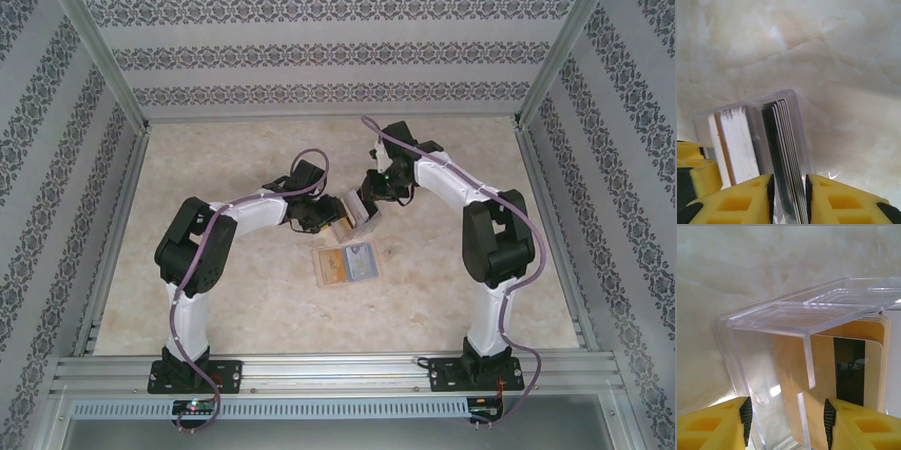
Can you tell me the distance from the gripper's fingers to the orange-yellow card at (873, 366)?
4.5 centimetres
